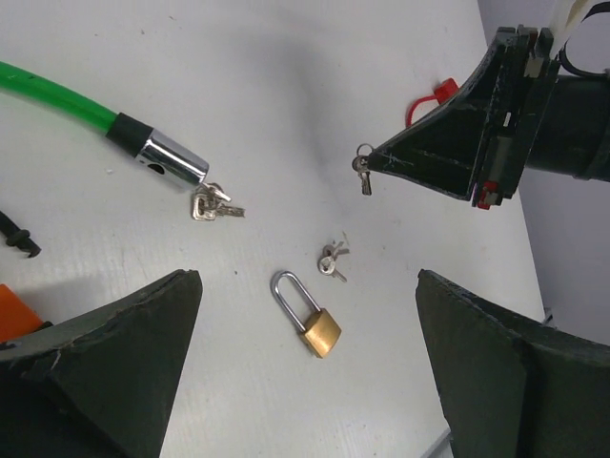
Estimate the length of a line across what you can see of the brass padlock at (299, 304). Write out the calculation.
Physical span ≈ 7.5 cm
Edges: (276, 273), (332, 348)
Span in the image = √((332 − 276)² + (348 − 273)²) = 94 px
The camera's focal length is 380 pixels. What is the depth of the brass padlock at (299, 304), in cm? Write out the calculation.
Depth = focal length × physical span ÷ span in the image = 380 × 7.5 ÷ 94 = 30.3 cm
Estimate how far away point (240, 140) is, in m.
0.279
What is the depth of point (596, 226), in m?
0.630
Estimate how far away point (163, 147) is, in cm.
21.6
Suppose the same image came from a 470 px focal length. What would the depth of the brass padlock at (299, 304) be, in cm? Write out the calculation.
Depth = focal length × physical span ÷ span in the image = 470 × 7.5 ÷ 94 = 37.5 cm
